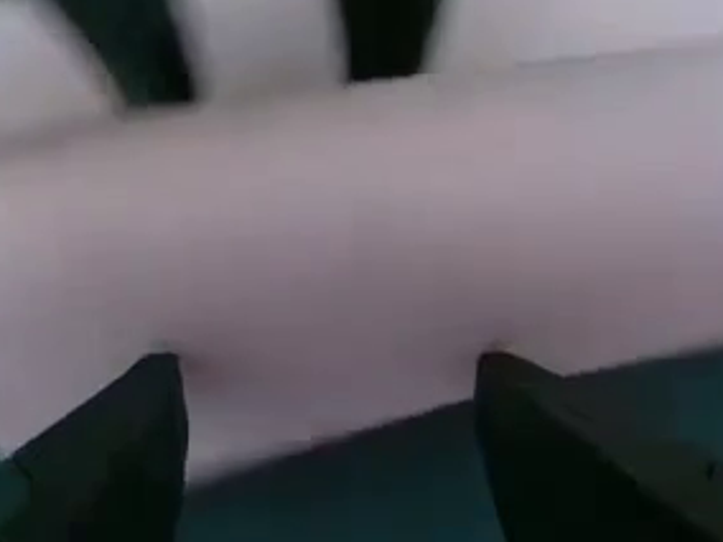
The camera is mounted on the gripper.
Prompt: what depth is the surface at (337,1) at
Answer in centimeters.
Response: 18.1 cm

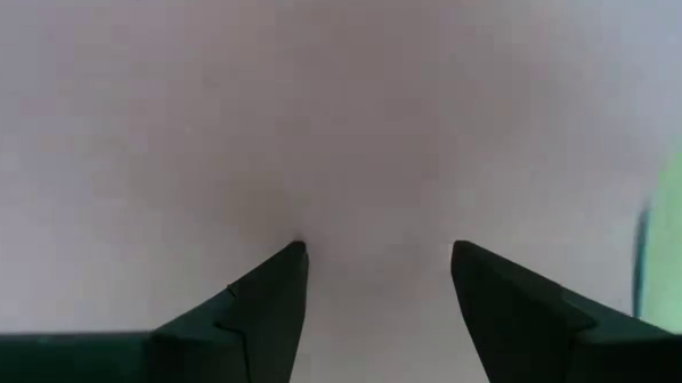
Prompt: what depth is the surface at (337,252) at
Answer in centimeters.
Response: 11.6 cm

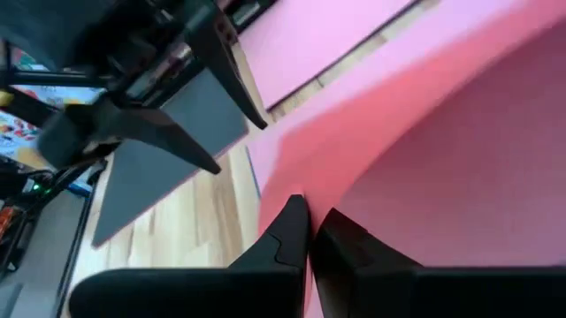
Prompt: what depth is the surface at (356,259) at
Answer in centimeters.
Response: 6.1 cm

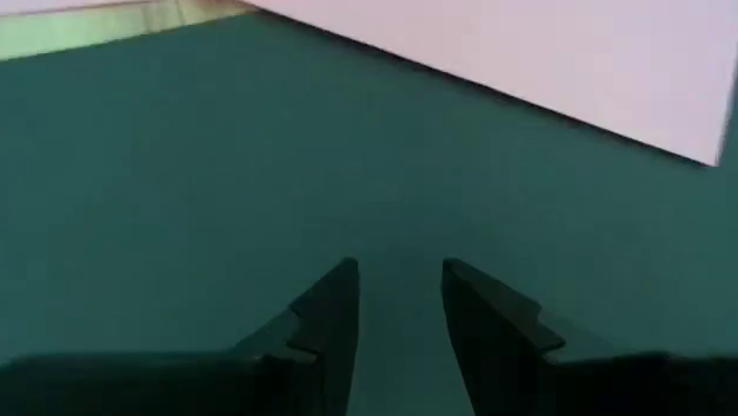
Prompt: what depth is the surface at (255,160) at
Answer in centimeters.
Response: 13.9 cm

